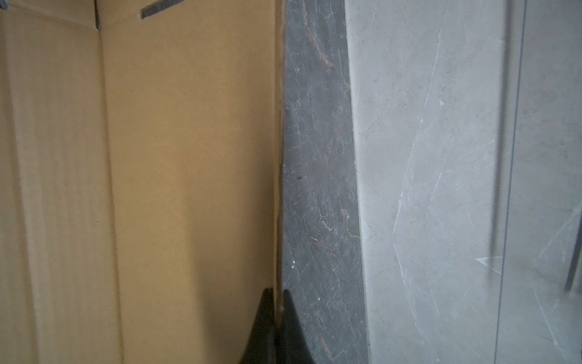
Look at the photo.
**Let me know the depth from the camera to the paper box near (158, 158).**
Its depth is about 5.6 inches.

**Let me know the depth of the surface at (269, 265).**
Its depth is about 4.2 inches.

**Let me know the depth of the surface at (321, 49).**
Its depth is about 13.5 inches.

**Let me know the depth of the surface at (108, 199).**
Its depth is about 6.8 inches.

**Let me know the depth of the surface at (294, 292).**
Its depth is about 13.3 inches.

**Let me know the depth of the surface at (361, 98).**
Its depth is about 16.6 inches.

